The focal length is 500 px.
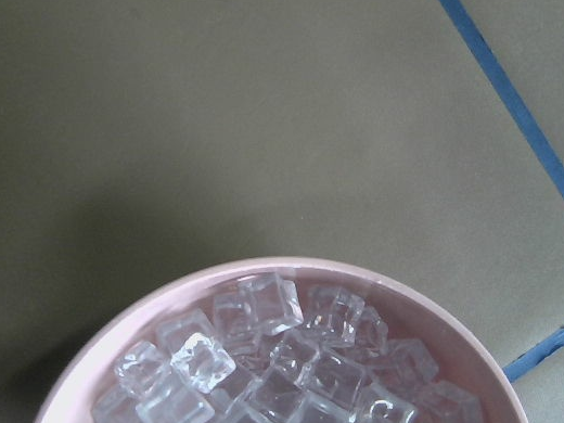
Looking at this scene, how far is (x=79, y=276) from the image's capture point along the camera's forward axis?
280mm

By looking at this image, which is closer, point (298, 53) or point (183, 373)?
point (183, 373)

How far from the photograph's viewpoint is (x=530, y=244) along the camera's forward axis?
0.962ft

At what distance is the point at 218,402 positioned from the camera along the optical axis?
22.7 centimetres

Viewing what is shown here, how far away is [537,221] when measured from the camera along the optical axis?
0.293 m

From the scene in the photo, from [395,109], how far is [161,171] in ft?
0.454

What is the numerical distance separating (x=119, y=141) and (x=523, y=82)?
0.770ft

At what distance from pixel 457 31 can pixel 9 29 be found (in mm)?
252

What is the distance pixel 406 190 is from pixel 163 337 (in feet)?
0.514

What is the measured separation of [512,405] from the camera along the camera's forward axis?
0.192m

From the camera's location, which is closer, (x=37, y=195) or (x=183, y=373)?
(x=183, y=373)

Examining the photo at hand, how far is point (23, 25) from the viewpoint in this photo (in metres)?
0.281

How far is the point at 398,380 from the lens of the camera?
0.772ft

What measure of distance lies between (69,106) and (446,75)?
21.4 cm

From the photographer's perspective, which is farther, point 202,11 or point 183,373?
point 202,11

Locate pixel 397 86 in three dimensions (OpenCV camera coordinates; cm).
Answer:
(6.6, -7.2, 29.0)

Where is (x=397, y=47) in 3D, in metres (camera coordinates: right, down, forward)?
(0.066, -0.094, 0.291)

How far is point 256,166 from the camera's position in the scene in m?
0.286

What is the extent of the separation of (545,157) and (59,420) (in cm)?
28.5

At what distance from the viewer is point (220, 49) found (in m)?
0.286

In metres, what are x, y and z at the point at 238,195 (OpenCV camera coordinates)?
(-0.025, -0.009, 0.286)
